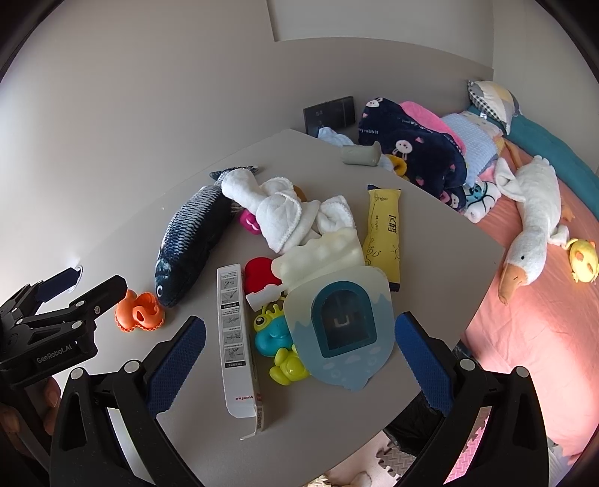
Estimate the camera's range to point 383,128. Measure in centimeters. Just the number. 48.3
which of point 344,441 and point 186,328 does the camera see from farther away point 344,441
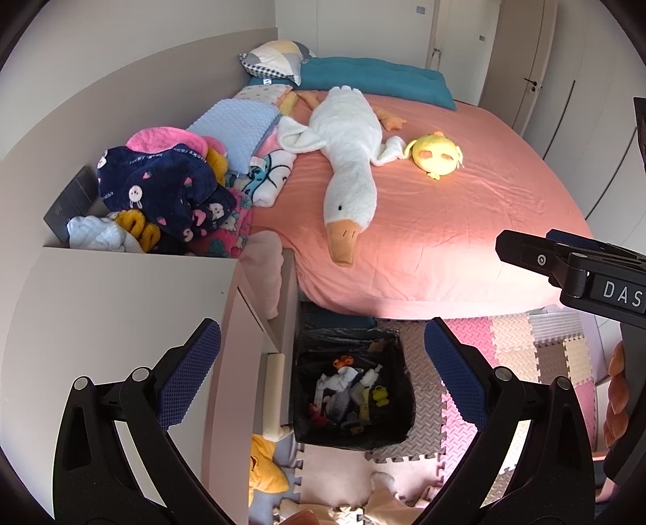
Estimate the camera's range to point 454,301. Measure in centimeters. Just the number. 81.8
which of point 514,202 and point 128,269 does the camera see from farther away point 514,202
